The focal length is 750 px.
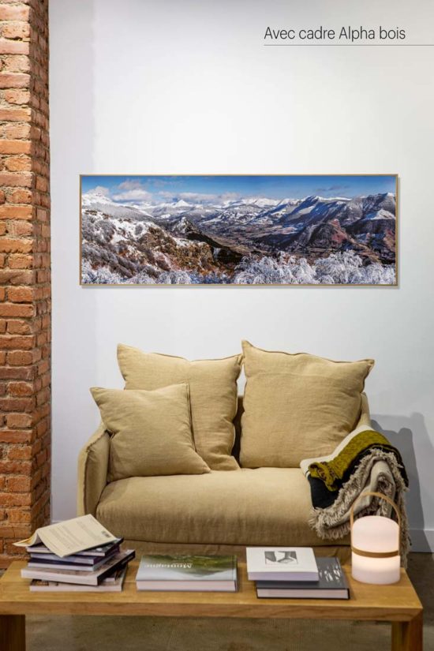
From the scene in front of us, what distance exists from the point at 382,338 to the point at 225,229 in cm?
103

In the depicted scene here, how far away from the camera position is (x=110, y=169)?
13.3ft

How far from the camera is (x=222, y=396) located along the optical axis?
3676 mm

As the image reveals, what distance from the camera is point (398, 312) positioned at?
4.02m

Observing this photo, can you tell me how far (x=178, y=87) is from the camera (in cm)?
400

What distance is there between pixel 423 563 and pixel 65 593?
2192mm

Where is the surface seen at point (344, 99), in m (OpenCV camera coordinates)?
(0.67, -1.19, 3.96)

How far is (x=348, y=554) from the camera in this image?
3.04 meters

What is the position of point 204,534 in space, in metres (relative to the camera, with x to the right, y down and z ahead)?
(-0.05, 0.86, 3.09)

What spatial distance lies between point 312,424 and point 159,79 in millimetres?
1984

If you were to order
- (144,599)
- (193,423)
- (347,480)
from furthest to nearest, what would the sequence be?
(193,423)
(347,480)
(144,599)

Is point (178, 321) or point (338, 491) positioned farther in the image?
point (178, 321)

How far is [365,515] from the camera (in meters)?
2.99

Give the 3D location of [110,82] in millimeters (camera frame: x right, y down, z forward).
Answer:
(-567, -1299, 4016)

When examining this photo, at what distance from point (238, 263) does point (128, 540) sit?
5.37ft

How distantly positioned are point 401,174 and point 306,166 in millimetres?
501

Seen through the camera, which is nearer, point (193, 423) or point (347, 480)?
point (347, 480)

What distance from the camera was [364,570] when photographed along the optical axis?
237cm

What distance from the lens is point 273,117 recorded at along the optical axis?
399 cm

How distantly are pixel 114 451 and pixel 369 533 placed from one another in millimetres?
1396

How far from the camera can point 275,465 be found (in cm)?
360

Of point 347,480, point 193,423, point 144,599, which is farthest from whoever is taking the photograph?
point 193,423

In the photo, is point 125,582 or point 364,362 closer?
point 125,582
